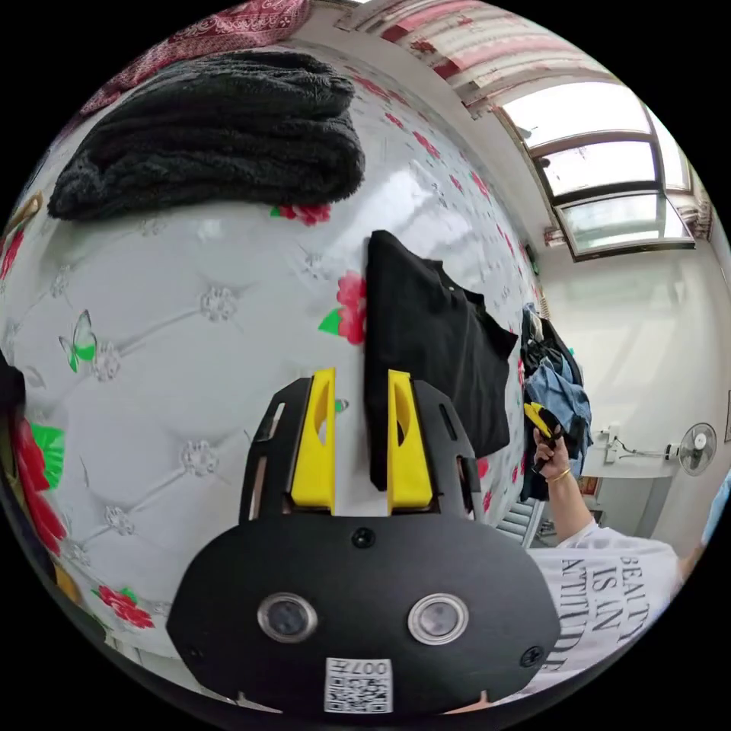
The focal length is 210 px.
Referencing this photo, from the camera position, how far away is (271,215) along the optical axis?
9.88 inches

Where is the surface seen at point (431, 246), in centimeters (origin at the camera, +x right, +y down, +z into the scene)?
(16.9, -34.0, 50.2)

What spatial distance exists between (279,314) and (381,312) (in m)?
0.159

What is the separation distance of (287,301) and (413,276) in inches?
9.38

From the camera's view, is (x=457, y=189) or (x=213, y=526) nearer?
(x=213, y=526)

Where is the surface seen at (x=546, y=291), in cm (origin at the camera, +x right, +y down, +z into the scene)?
(234.8, -108.1, 211.6)

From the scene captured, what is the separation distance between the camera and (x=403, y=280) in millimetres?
365

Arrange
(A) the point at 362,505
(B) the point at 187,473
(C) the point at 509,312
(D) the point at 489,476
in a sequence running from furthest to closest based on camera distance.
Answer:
(C) the point at 509,312 → (D) the point at 489,476 → (A) the point at 362,505 → (B) the point at 187,473

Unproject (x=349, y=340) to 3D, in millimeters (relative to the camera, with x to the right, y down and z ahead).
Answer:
(-29, -50, 323)

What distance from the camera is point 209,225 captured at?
0.645ft

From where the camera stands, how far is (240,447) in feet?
0.722

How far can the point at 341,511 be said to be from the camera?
0.943ft

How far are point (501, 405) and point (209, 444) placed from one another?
76.0 cm

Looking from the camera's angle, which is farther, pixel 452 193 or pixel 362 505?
pixel 452 193

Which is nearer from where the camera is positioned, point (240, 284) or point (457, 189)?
point (240, 284)

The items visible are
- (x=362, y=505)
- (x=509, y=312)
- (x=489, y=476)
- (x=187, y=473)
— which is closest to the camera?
(x=187, y=473)

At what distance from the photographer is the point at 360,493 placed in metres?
0.313

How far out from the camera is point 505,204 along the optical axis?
156.0 centimetres

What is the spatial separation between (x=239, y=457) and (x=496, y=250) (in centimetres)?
138.4

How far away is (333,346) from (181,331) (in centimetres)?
20.1

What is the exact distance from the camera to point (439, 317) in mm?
425

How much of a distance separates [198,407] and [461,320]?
0.524 m

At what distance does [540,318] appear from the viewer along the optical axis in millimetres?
1225
